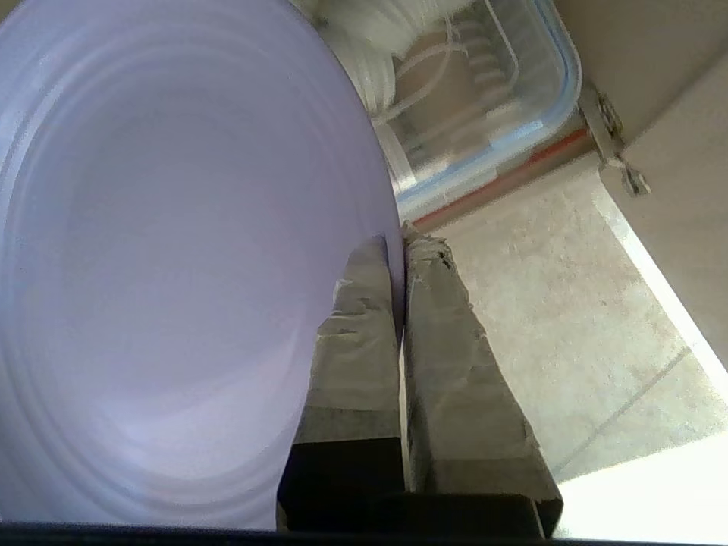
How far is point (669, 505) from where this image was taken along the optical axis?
60.6cm

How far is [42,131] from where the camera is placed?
0.196 meters

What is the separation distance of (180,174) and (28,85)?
0.070m

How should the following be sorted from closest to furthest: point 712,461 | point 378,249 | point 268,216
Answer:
1. point 378,249
2. point 268,216
3. point 712,461

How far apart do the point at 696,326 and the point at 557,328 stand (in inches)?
6.04

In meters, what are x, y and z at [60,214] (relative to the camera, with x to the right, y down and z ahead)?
(-0.130, -0.025, 0.205)

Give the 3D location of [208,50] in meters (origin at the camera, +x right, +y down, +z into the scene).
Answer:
(-0.054, -0.077, 0.167)

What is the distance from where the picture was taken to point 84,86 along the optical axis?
0.189 metres

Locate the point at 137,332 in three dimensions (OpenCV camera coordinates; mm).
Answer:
(-94, 25, 201)

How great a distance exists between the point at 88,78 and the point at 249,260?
97 mm

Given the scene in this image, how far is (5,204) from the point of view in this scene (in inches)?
7.99

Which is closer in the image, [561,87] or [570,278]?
[561,87]

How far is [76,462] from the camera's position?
7.67 inches

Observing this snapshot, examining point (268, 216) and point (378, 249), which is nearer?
point (378, 249)

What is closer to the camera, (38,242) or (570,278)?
(38,242)

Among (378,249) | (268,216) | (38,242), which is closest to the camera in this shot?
(378,249)

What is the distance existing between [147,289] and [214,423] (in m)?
0.061

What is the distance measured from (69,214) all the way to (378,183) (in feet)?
0.486

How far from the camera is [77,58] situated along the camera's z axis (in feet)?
0.602

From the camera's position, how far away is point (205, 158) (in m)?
0.182

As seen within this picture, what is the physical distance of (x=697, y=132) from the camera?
286 mm

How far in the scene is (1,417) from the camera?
19.6cm

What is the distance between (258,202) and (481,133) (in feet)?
0.775
